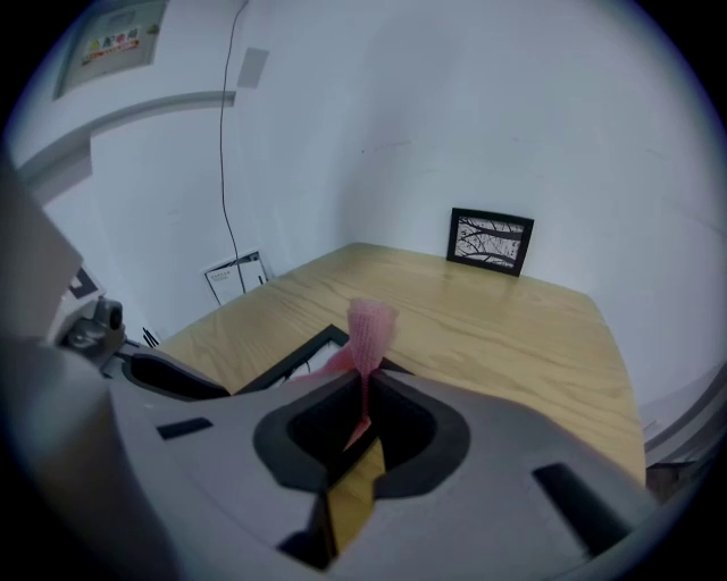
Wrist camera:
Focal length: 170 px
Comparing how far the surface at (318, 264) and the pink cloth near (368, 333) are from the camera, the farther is the surface at (318, 264).
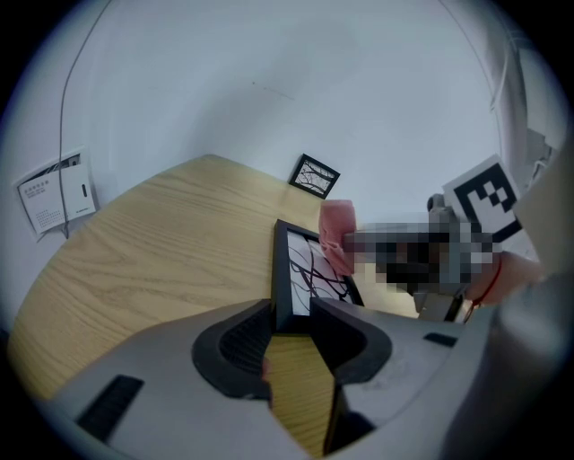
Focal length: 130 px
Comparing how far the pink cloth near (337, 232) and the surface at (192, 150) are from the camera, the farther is the surface at (192, 150).
